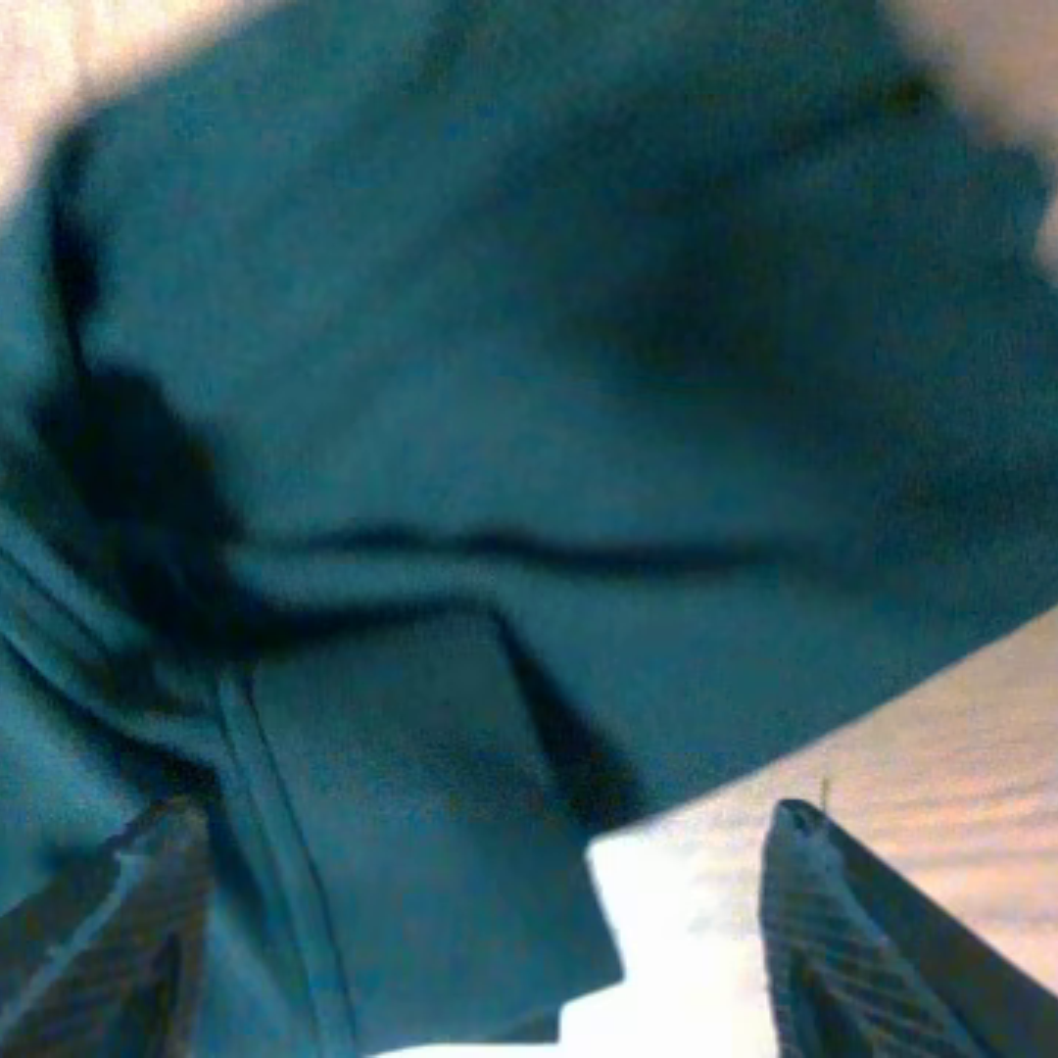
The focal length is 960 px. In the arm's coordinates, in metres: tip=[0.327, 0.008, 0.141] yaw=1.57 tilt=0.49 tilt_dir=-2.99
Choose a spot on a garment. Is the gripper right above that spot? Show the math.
Garment: at (512, 412)
Where the gripper would land: (537, 695)
Gap right in the image ~ -0.007 m
Gap up in the image ~ 0.074 m
Image right, in the arm's axes = (cos(yaw), sin(yaw)) = (cos(1.57), sin(1.57)) = (0.001, 1.000)
Image up, in the arm's axes = (-sin(yaw), cos(yaw)) = (-1.000, 0.001)
Move = gap right * image right + gap up * image up = -0.007 * (0.001, 1.000) + 0.074 * (-1.000, 0.001) = (-0.074, -0.007) m
Goal = tip + move = (0.327, 0.008) + (-0.074, -0.007) = (0.253, 0.001) m
Distance to move = sqrt((-0.074)**2 + (-0.007)**2) = 0.074 m
Lined up (within 0.02 m)? 0.074 >= 0.02, so no
